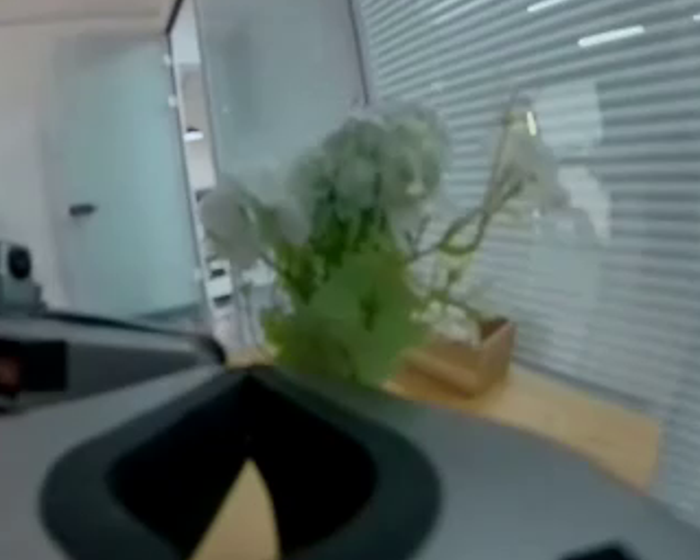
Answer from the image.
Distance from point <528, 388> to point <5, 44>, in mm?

About 3235 mm, straight-line.

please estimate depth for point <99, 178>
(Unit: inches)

Approximately 69.7 in.

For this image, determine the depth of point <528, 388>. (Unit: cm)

I'd say 50.4 cm.

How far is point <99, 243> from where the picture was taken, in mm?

Roughly 1886 mm from the viewpoint.

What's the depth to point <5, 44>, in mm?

That's 1090 mm.

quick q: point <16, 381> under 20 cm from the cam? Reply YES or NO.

YES

